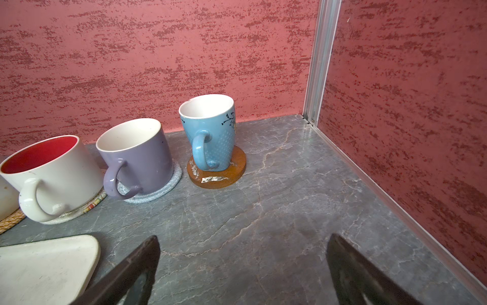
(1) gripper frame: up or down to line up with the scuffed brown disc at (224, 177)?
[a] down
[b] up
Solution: [a] down
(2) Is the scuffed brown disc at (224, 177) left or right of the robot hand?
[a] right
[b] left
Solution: [b] left
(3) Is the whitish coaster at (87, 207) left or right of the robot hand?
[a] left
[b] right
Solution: [a] left
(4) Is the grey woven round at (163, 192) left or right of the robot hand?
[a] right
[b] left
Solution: [b] left
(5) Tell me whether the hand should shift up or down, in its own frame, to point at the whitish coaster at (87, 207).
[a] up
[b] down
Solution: [b] down
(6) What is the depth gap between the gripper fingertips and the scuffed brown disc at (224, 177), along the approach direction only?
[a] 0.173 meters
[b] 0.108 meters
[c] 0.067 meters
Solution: [a] 0.173 meters
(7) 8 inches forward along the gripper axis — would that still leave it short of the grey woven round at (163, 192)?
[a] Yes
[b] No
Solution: [b] No
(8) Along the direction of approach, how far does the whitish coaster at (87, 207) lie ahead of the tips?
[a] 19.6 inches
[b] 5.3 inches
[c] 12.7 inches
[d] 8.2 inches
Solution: [b] 5.3 inches
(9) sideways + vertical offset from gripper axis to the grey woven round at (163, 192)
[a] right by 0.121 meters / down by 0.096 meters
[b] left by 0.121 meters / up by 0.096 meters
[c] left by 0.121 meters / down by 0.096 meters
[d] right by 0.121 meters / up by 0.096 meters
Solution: [c] left by 0.121 meters / down by 0.096 meters
